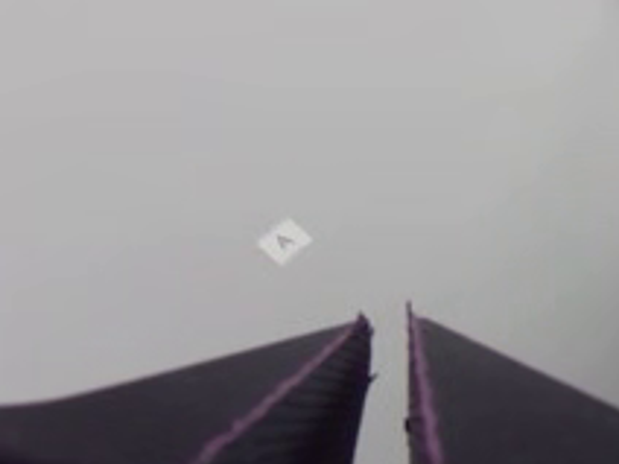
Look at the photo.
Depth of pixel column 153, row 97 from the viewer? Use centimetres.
I'd say 32 cm.
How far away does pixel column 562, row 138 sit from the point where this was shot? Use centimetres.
The depth is 30 cm.
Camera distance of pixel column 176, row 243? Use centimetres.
27 cm, roughly.
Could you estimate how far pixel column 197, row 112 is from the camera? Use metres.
Looks like 0.31 m.
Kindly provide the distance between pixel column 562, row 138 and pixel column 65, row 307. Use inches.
About 9 in, straight-line.
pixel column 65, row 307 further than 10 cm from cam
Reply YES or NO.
YES
